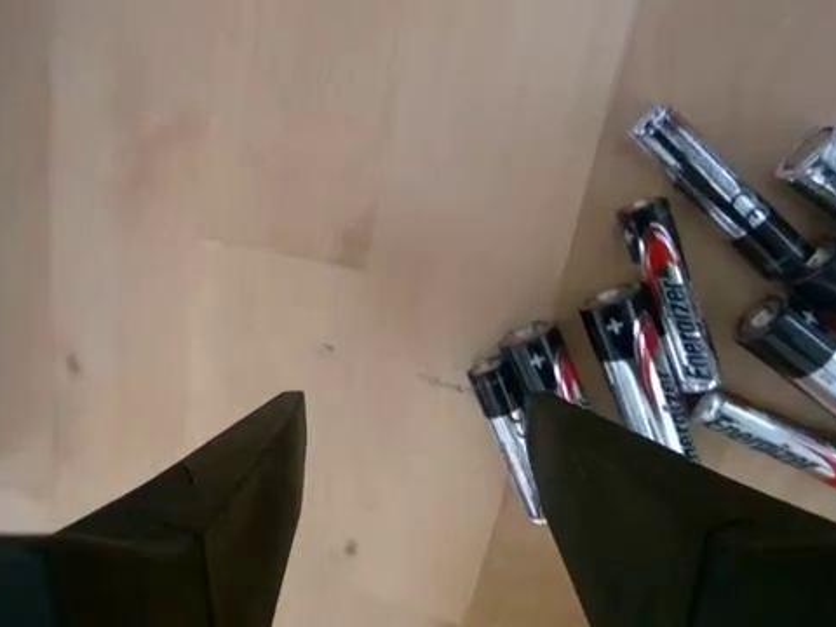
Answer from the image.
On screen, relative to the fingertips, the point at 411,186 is higher.
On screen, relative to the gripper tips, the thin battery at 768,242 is higher.
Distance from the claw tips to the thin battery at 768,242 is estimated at 76 millimetres.
